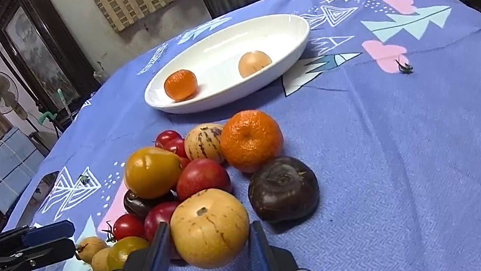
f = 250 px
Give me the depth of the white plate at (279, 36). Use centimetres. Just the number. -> 34.6
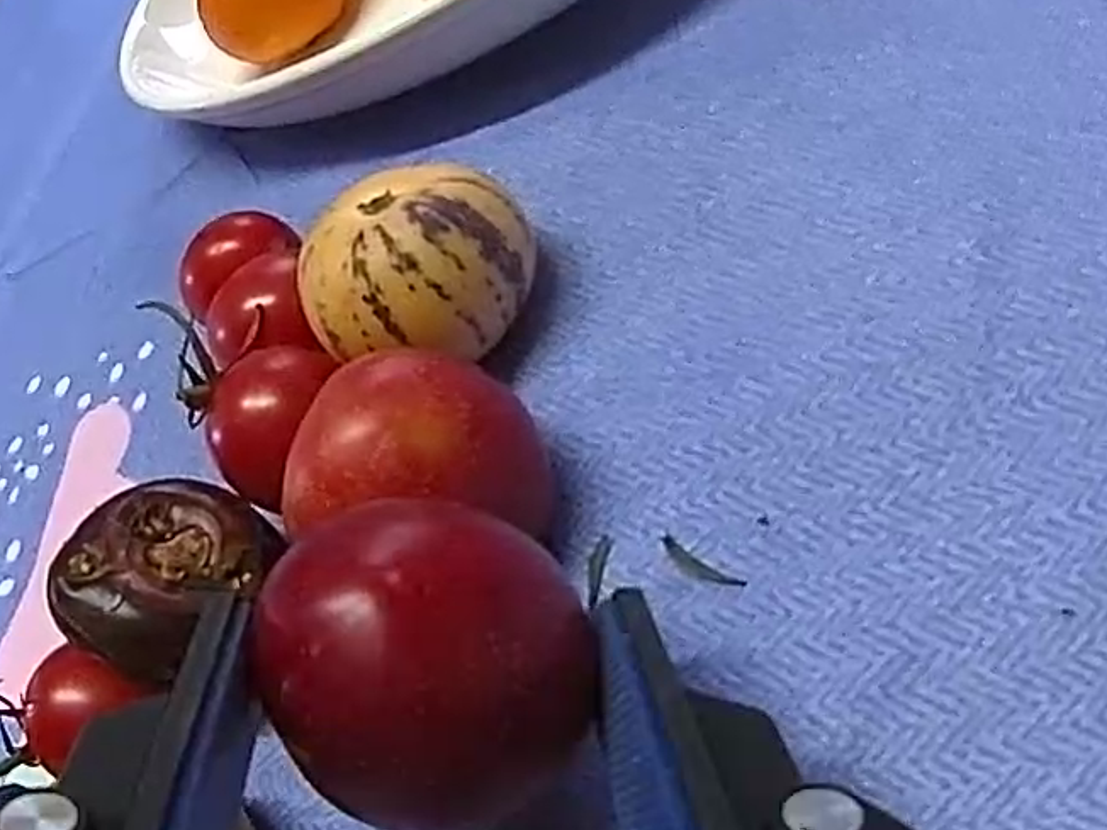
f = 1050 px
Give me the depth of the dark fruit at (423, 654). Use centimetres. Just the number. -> 10.4
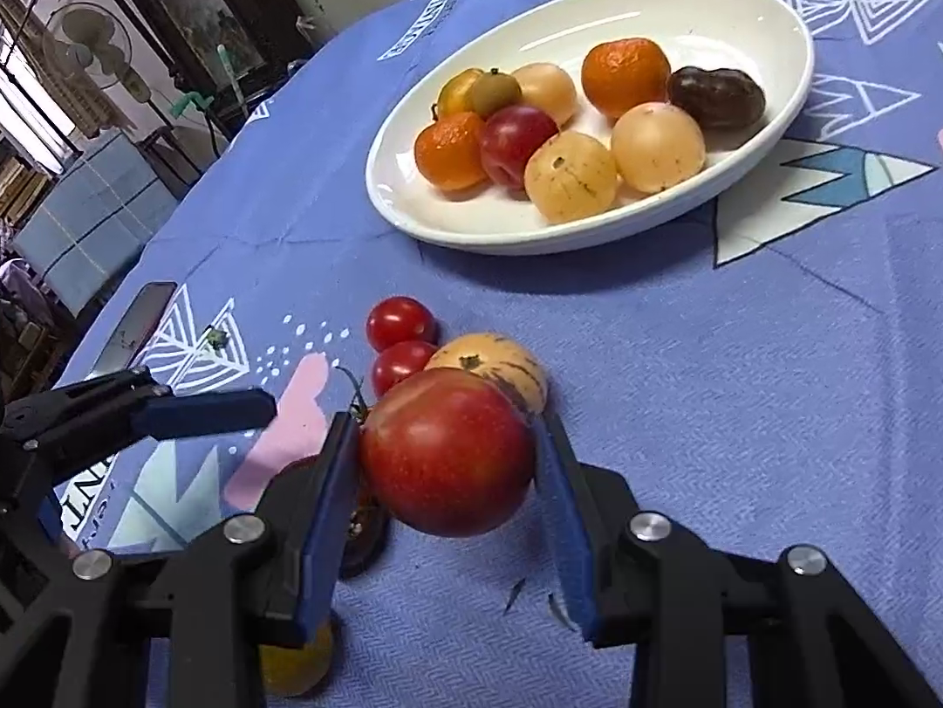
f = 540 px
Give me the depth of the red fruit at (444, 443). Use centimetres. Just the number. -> 10.4
